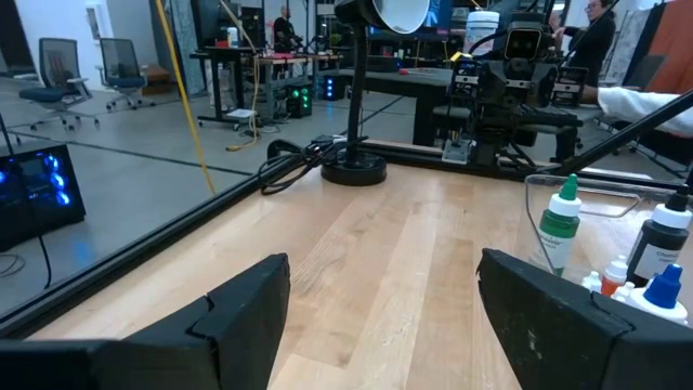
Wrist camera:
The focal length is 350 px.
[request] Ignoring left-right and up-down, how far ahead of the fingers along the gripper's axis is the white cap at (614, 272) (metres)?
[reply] 0.195
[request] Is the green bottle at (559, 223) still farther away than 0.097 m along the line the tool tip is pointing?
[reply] Yes
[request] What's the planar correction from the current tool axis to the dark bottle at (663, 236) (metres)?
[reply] 0.297 right; 0.096 down
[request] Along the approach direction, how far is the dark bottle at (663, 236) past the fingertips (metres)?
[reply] 0.212
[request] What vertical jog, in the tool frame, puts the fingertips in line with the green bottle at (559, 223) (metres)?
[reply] 0.090 down
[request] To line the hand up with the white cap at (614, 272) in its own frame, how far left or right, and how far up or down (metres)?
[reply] 0.246 right; 0.126 down
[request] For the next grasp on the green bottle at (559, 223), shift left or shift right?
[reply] right
